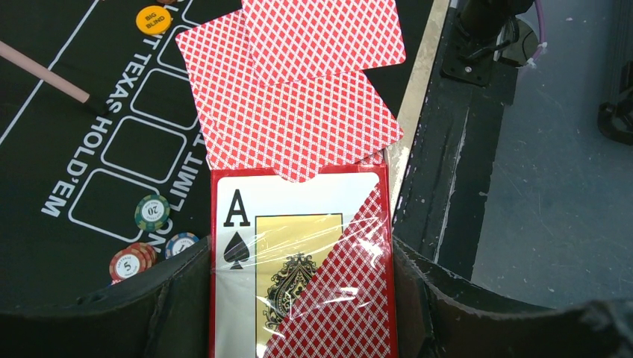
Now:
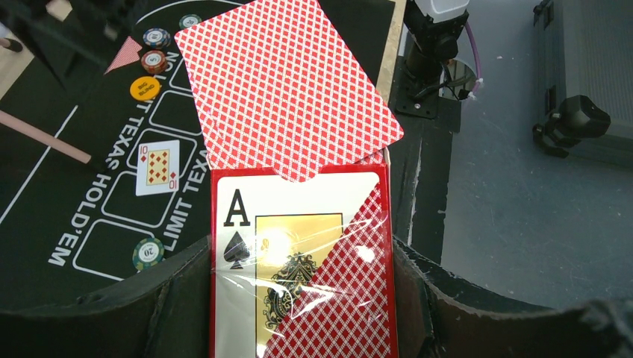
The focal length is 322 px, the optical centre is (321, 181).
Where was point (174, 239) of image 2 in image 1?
[181, 198]
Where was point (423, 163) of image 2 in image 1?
[468, 137]
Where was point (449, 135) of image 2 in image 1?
[500, 107]
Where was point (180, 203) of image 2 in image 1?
[189, 158]
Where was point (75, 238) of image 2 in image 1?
[70, 187]
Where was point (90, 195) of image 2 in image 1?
[88, 139]
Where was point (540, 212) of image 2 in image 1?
[594, 204]
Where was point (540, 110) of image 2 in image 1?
[612, 86]
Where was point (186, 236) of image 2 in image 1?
[195, 196]
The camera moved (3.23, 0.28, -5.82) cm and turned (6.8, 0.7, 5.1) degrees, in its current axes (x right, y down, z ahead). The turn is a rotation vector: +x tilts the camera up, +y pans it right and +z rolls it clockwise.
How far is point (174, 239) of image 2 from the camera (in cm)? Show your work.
Same point in image 1: (181, 198)
Lens distortion: small
Without the rotation = (181, 198) rotated by (-6.8, -0.7, -5.1) degrees = (178, 250)
Disparity in y = 250 - 239 = 11 px
Pixels from centre = 250 - 181 = 69 px
Depth = (focal length * move down - pixels from centre * move ahead) / disparity = (322 * 0.28 - 69 * (-5.82)) / 11 = (90.16 - (-401.58)) / 11 = 491.74 / 11 = 44.7 cm
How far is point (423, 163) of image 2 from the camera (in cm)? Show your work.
Same point in image 1: (468, 137)
Lens distortion: small
Without the rotation = (468, 137) rotated by (-6.8, -0.7, -5.1) degrees = (459, 163)
Disparity in x = 459 - 423 = 36 px
Pixels from centre = 459 - 321 = 138 px
Depth = (focal length * move right - pixels from centre * move ahead) / disparity = (322 * 3.23 - 138 * (-5.82)) / 36 = (1040.06 - (-803.16)) / 36 = 1843.22 / 36 = 51.2 cm
